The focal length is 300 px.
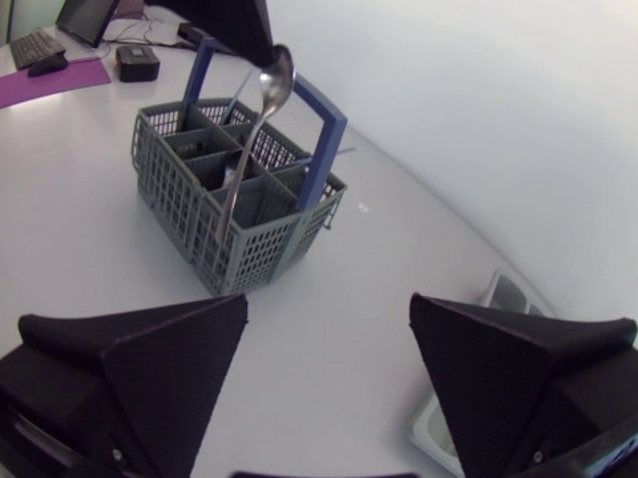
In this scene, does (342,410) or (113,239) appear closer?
(342,410)

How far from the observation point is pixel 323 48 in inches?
29.95

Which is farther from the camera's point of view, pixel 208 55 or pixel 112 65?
pixel 112 65

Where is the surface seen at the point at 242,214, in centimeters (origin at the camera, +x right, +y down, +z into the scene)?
(-7.6, -2.4, 29.3)

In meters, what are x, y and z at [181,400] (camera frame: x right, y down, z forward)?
(-0.036, 0.042, 0.065)

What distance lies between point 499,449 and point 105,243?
0.371m

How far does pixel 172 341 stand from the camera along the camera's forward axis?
6.3 centimetres

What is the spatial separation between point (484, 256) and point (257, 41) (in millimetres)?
628

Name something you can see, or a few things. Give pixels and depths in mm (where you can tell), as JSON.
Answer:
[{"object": "basket", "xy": [227, 186]}, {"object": "spoon", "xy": [267, 81], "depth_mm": 153}]

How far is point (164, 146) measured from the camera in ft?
0.823

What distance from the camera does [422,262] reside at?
0.489 metres

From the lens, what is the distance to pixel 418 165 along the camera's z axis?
719 mm

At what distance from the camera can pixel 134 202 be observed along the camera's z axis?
339mm

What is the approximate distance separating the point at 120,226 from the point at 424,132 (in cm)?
66.8

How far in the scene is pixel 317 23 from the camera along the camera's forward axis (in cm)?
73.8

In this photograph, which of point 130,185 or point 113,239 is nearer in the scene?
point 113,239

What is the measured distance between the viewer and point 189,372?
70 millimetres

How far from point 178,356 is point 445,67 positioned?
74.9 cm
